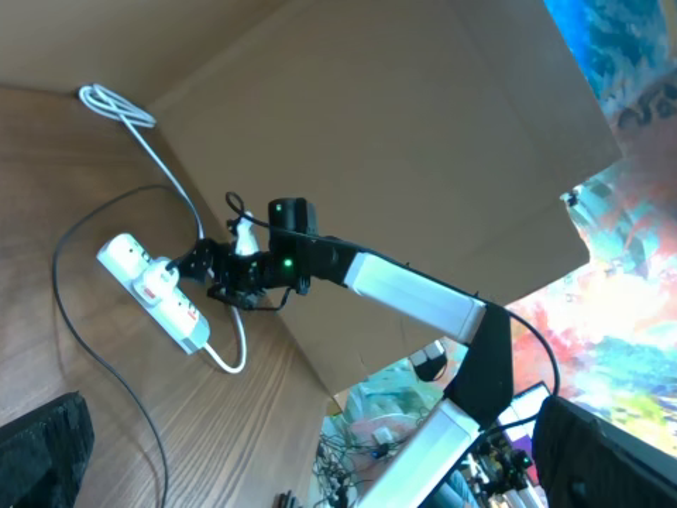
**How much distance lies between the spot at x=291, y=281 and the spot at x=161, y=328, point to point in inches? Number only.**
8.0

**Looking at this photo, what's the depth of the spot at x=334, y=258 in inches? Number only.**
24.2

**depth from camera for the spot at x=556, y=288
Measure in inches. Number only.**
96.8

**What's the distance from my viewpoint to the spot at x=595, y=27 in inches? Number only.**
84.6

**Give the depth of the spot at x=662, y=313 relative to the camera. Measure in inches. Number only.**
94.9

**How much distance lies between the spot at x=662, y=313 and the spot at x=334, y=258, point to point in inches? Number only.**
97.5

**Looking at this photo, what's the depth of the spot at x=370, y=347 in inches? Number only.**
41.2

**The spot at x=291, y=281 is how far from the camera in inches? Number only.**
25.5

